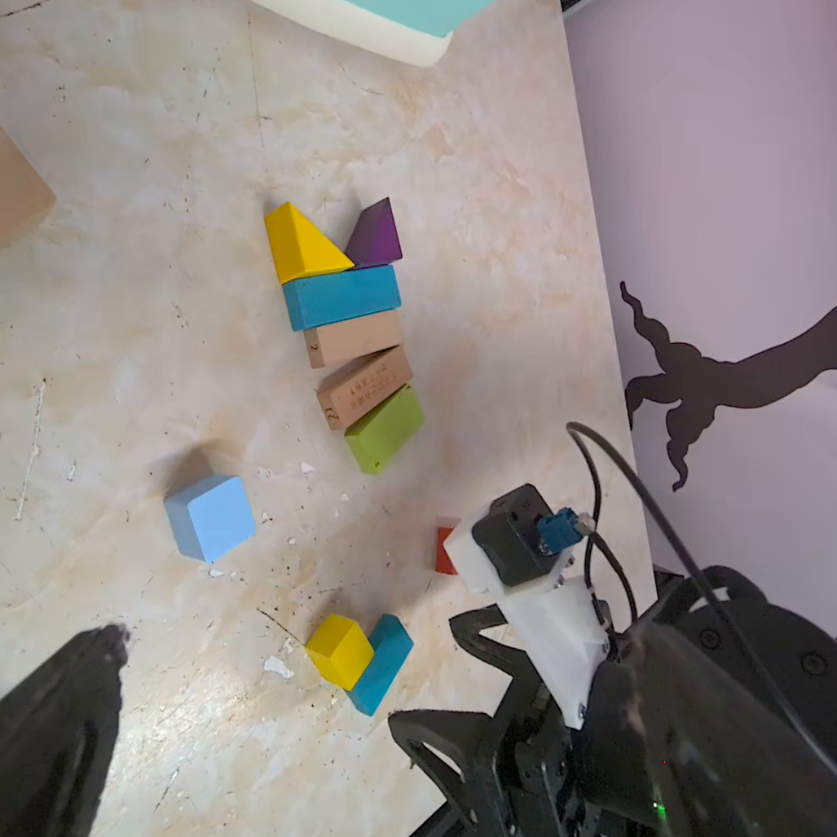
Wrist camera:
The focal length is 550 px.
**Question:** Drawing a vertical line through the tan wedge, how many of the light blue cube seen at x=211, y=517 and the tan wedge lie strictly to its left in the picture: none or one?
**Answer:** none

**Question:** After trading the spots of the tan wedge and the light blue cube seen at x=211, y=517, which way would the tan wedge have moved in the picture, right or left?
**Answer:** right

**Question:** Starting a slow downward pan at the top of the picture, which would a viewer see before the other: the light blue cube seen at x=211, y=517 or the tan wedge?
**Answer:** the tan wedge

